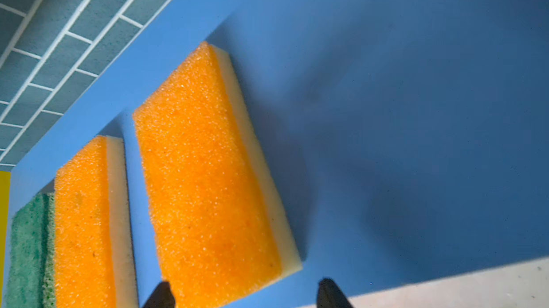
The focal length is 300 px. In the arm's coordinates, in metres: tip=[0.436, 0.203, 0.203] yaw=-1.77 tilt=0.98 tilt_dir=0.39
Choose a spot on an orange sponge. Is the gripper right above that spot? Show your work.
Orange sponge: at (209, 182)
Where the gripper would land: (286, 281)
Error right in the picture ~ -0.035 m
Error up in the picture ~ 0.038 m
Picture right, in the arm's axes = (cos(yaw), sin(yaw)) = (cos(-1.77), sin(-1.77)) = (-0.198, -0.980)
Picture up, in the arm's axes = (-sin(yaw), cos(yaw)) = (0.980, -0.198)
Move = error right * picture right + error up * picture up = -0.035 * (-0.198, -0.980) + 0.038 * (0.980, -0.198) = (0.044, 0.027) m
New position = tip + move = (0.436, 0.203) + (0.044, 0.027) = (0.480, 0.230) m
Length of the move = sqrt(0.044**2 + 0.027**2) = 0.052 m
Lined up (within 0.02 m)? 0.052 >= 0.02, so no
